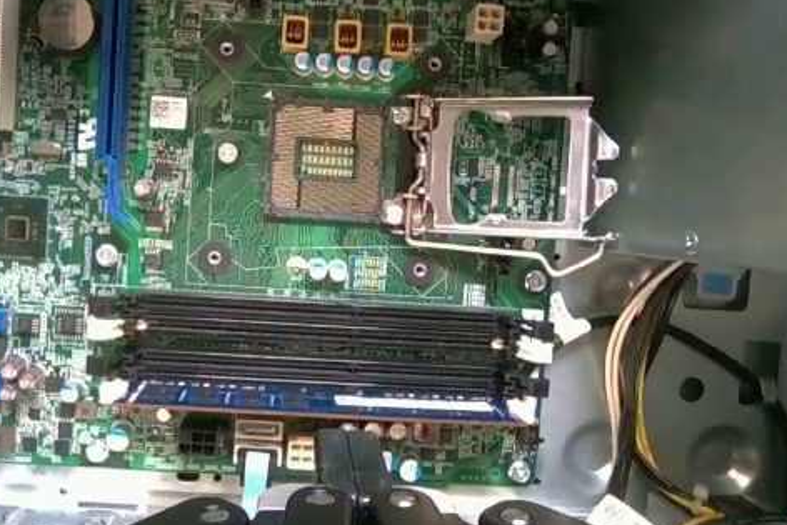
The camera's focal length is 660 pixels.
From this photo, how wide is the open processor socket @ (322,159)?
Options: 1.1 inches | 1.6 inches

1.6 inches

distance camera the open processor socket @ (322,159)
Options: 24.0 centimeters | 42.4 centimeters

24.0 centimeters

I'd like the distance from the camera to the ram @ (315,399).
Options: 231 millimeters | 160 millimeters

231 millimeters

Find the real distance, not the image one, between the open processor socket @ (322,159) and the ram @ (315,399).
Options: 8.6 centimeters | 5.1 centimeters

8.6 centimeters

